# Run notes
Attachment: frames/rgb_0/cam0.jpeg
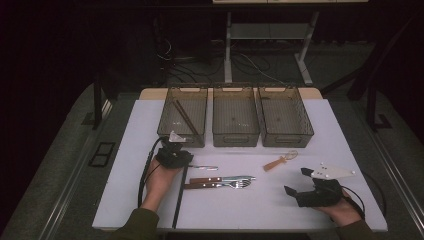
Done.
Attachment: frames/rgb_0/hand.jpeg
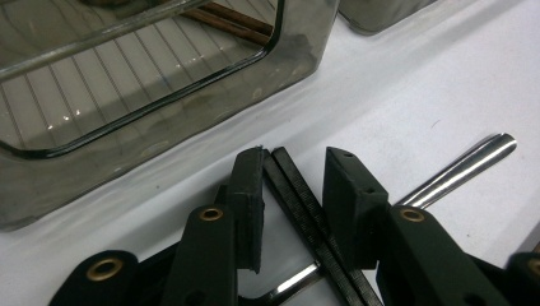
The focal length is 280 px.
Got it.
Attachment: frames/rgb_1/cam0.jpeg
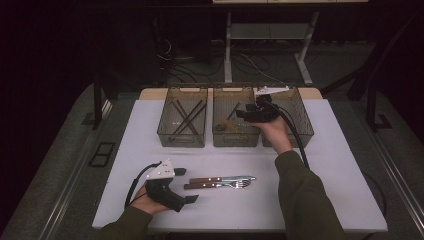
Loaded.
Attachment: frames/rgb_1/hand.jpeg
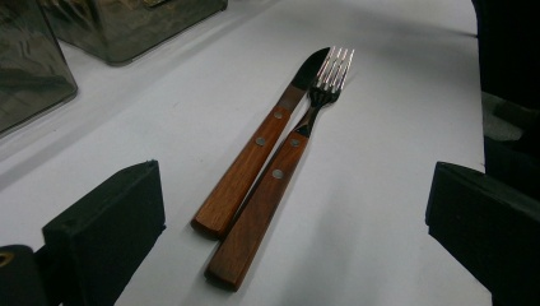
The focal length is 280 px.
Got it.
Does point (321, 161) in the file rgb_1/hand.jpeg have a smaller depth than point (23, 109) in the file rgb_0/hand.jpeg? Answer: no
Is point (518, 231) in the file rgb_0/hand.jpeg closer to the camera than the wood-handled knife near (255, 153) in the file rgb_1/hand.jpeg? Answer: yes
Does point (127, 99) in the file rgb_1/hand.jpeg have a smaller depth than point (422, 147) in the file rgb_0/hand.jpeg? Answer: no
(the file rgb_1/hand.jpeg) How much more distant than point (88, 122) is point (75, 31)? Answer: 1.2 inches
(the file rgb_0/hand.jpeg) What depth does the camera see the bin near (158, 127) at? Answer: 3.8 inches
